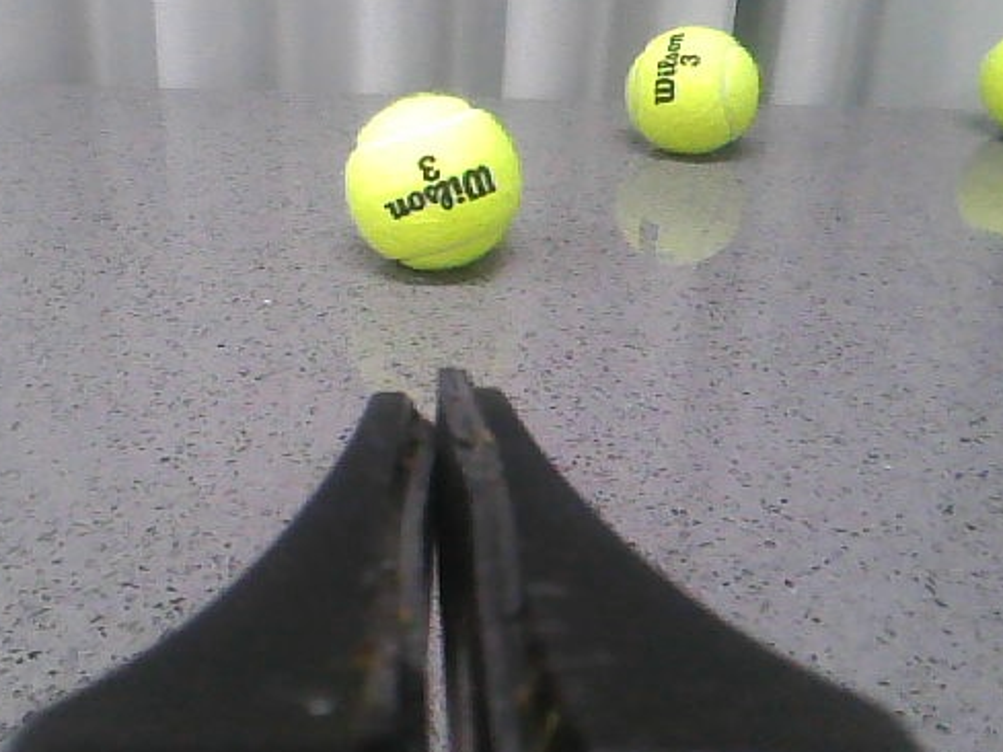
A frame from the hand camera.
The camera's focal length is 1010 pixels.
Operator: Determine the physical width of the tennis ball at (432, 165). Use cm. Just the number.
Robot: 6.6
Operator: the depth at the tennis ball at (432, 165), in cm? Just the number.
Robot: 36.4
